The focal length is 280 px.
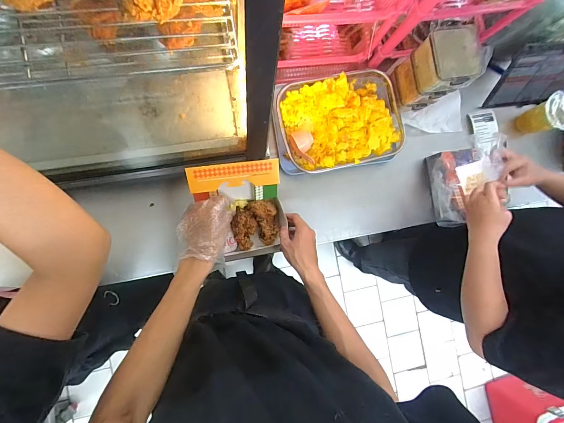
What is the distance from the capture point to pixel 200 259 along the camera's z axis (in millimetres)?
510

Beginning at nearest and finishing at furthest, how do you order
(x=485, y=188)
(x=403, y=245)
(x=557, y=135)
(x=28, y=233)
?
(x=28, y=233)
(x=485, y=188)
(x=557, y=135)
(x=403, y=245)

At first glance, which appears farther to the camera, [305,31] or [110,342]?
[305,31]

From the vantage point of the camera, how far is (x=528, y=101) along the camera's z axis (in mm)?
848

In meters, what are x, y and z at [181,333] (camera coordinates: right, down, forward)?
(-0.161, 0.195, 0.455)

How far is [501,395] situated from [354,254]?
105.7 cm

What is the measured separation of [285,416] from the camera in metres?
0.25

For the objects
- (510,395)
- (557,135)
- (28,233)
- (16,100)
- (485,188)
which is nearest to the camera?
(28,233)

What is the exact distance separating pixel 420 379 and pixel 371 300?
54.3 cm

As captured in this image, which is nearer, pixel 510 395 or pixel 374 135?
pixel 374 135

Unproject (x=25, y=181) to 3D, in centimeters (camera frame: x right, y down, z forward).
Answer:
(-21.7, -2.5, 23.9)

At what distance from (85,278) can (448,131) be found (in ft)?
2.80

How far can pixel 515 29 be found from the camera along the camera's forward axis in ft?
2.31

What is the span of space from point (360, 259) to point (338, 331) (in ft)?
3.28

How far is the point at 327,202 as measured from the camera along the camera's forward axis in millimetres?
706

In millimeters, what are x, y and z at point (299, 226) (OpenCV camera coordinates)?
(37, 32, 606)

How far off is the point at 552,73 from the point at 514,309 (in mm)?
684

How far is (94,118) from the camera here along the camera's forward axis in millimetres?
510

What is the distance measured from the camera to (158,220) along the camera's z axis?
3.075 feet

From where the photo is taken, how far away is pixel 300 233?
0.60m

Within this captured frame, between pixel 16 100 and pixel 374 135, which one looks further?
pixel 374 135

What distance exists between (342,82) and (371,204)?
305mm

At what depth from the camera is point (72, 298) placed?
0.989 ft
